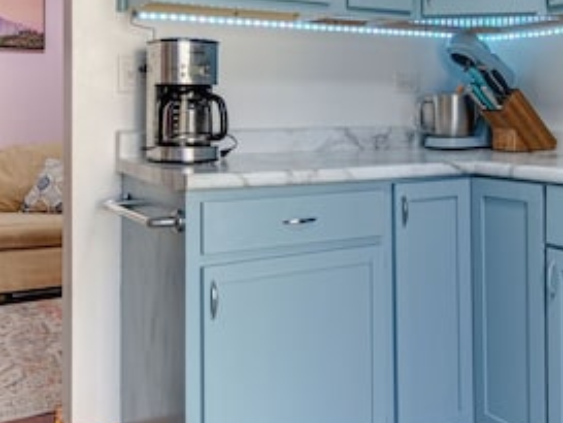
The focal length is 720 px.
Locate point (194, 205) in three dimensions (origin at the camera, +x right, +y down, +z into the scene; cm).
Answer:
(-21, -2, 184)

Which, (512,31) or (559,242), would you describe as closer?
(559,242)

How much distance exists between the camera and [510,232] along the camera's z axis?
6.90 ft

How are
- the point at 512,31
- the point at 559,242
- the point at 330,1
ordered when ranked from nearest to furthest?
the point at 559,242 < the point at 330,1 < the point at 512,31

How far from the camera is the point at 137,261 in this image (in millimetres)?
2239

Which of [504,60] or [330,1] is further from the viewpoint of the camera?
[504,60]

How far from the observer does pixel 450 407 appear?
227 centimetres

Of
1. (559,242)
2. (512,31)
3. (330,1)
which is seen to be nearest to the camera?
(559,242)

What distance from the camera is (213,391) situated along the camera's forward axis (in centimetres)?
191

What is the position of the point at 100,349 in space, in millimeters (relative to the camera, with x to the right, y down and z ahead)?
(-574, 432, 2421)

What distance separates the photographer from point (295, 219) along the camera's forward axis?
6.42 feet

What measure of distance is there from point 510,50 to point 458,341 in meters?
1.29

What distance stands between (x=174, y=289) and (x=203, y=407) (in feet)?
0.99

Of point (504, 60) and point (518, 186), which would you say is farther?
point (504, 60)

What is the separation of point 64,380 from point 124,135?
802mm

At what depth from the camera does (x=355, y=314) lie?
2.08 meters

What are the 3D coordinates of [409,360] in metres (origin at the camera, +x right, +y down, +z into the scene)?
(0.38, 0.43, 2.18)

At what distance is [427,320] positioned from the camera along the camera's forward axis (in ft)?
7.21

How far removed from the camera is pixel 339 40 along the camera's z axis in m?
2.69

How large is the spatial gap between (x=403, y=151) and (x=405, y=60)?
0.40m

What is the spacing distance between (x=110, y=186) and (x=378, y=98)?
109 cm

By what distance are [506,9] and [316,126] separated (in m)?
0.80

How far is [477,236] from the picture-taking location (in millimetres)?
2223
